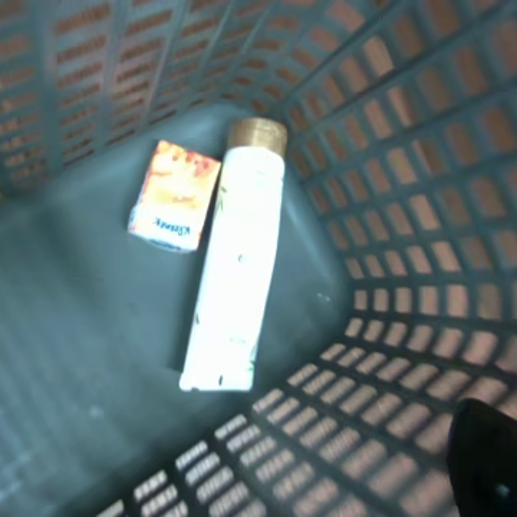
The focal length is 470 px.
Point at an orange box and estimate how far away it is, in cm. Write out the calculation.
Pixel: (171, 207)
Opposite edges: (159, 244), (190, 151)
Size in the image = sqrt((190 - 159)^2 + (244 - 151)^2) = 98 px
Real size ≈ 7.6 cm
Distance = focal length * real size / size in the image = 470 * 7.6 / 98 = 36.4 cm
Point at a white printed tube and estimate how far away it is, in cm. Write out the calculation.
Pixel: (247, 208)
Opposite edges: (214, 389), (267, 119)
Size in the image = sqrt((267 - 214)^2 + (389 - 119)^2) = 275 px
Real size ≈ 21.3 cm
Distance = focal length * real size / size in the image = 470 * 21.3 / 275 = 36.4 cm
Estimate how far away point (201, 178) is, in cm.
36.2
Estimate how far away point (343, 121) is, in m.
0.327
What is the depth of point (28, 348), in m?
0.341
